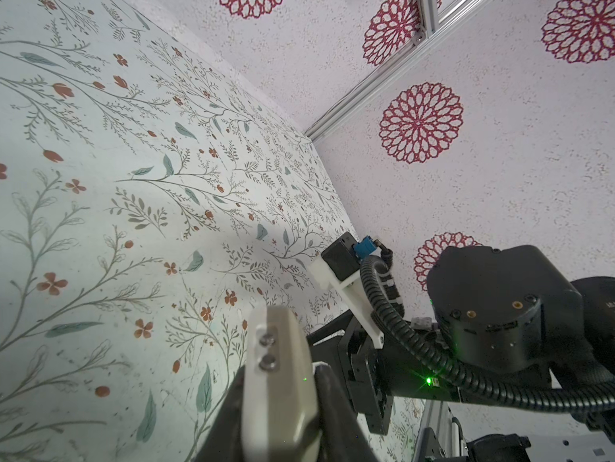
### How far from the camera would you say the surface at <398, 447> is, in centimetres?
41.2

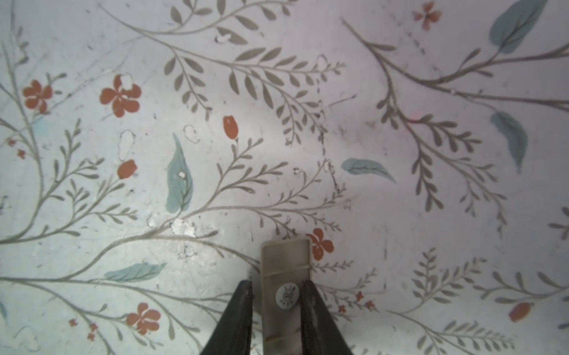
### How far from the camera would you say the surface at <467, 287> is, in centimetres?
10.4

